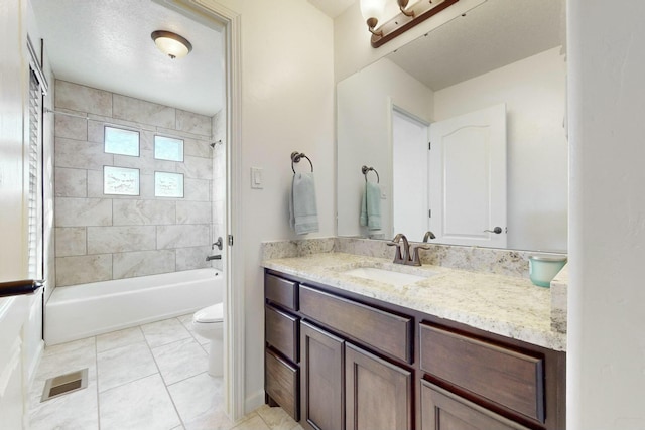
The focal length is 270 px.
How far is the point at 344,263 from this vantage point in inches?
58.7

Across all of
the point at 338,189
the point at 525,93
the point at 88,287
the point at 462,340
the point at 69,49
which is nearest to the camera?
the point at 462,340

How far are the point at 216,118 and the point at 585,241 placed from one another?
4190 mm

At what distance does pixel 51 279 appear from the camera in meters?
2.64

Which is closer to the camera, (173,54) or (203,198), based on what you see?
(173,54)

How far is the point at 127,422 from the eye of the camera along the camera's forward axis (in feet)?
4.69

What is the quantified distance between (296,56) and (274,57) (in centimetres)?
18

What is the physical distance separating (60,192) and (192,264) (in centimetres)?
158

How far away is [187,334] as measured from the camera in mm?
2484

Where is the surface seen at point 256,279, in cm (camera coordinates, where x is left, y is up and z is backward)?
(37, -36, -153)

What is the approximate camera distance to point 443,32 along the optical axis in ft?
4.64

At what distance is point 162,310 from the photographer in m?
2.84

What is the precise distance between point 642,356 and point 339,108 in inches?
74.2

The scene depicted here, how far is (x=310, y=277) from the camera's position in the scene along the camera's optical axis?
4.03ft

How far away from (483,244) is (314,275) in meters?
0.80

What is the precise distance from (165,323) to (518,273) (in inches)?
119

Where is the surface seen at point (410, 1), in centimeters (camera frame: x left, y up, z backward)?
(-49, 118, -151)

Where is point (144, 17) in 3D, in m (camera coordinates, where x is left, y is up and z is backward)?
(1.27, 1.41, -1.95)

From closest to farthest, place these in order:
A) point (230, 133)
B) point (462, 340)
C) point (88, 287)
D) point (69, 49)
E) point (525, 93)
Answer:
point (462, 340) < point (525, 93) < point (230, 133) < point (69, 49) < point (88, 287)

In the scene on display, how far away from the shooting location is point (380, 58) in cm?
170

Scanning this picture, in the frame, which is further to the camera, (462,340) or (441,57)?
(441,57)

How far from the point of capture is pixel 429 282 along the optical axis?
3.50 ft

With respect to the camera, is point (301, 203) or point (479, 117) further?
point (301, 203)
